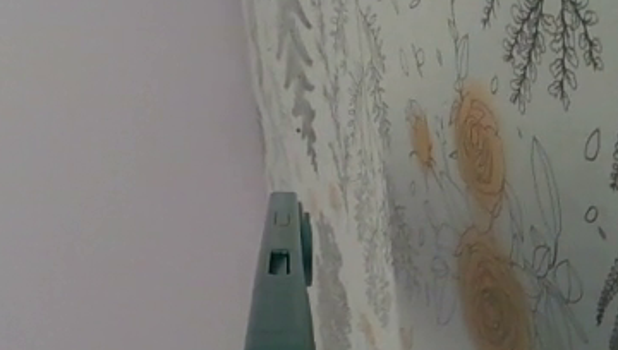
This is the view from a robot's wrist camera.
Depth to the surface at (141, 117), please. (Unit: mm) Approximately 550 mm
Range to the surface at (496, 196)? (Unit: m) Approximately 0.174 m
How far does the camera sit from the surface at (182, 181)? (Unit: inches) Approximately 22.6 in
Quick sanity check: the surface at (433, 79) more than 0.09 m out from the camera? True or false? True
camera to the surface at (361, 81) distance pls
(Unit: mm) Approximately 267 mm
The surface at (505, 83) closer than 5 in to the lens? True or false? False
